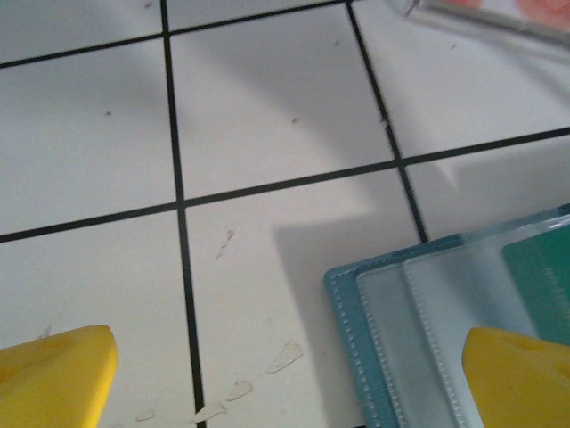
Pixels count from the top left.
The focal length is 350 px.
Q: Work out how far the surface at <312, 415> is from the surface at <261, 360>. Give it in cm. Tell me briefly.
A: Estimated: 2.7 cm.
Q: So is the teal card near <543, 276> further from the camera than 24 cm, would you say? Yes or no?
A: No
Q: Tell me the distance from the camera to the surface at <22, 295>. Give it in cm. Tell me briefly.
A: The depth is 14.9 cm.
Q: Compared with the surface at <180, 322>, is the surface at <529, 387> closer to the camera? Yes or no?
A: Yes
Q: Estimate the true distance between the surface at <529, 387> and the teal card near <543, 276>. Give it in cm. Tell me briefly.
A: Estimated: 8.5 cm.
Q: What's the camera-distance offset of the surface at <500, 110> beyond the surface at <312, 415>? Give it in cm. Tell me briefly.
A: That's about 3.4 cm.
Q: farther from camera: the surface at <547, 99> or the surface at <261, 360>? Tell me briefly.
A: The surface at <547, 99> is further away.
Q: If you stretched a string from the surface at <500, 110> straight to the surface at <547, 99>, how long would it be? Give it in cm. Tell me briefly.
A: Just about 2.2 cm.
